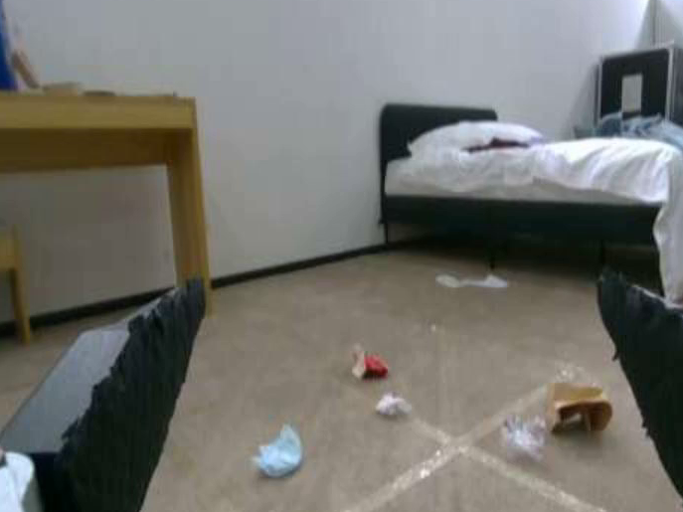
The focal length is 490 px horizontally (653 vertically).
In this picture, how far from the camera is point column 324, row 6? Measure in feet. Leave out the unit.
10.8
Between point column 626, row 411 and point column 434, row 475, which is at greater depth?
point column 626, row 411
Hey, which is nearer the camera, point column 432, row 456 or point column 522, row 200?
point column 432, row 456
